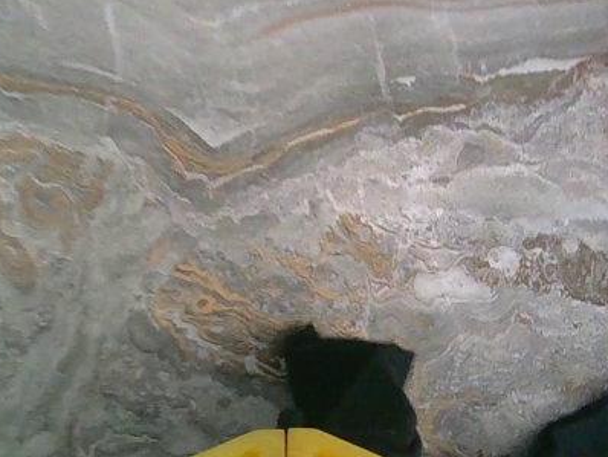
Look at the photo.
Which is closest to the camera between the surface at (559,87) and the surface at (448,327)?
the surface at (448,327)
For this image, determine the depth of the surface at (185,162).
around 21.1 cm
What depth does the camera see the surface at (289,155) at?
around 22.8 cm
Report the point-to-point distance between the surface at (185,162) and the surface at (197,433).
around 9.4 cm
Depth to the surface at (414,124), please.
around 25.2 cm
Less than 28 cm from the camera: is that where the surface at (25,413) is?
yes
